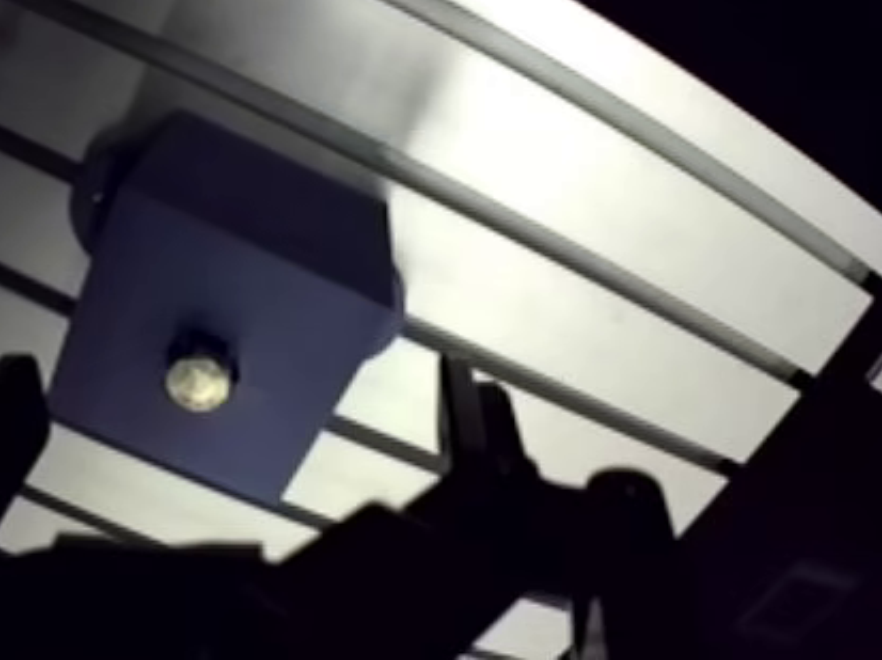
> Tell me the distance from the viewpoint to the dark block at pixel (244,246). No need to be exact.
20 centimeters
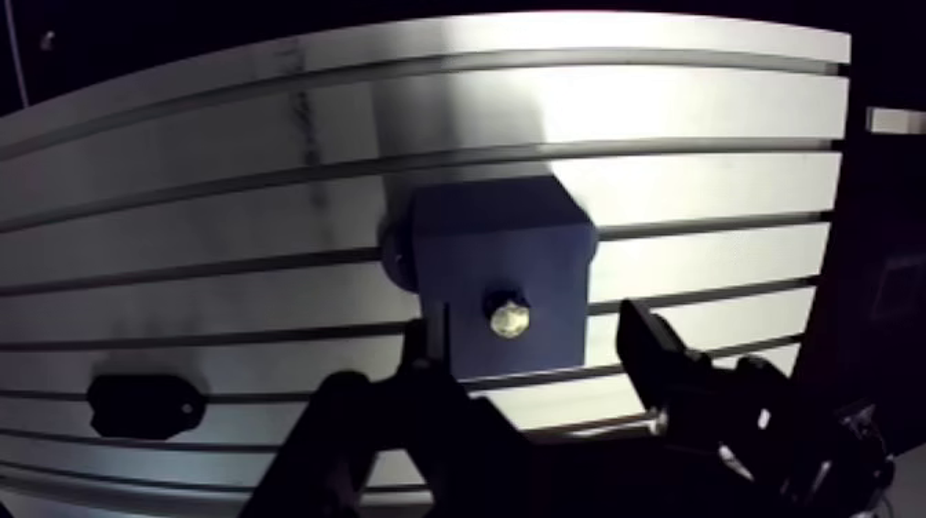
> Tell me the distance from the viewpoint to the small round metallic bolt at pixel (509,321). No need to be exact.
22 centimeters
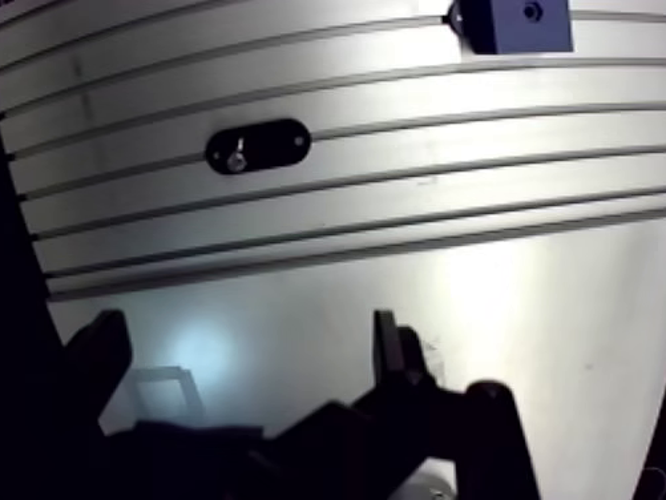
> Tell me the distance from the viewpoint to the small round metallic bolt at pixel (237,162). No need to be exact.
45 centimeters
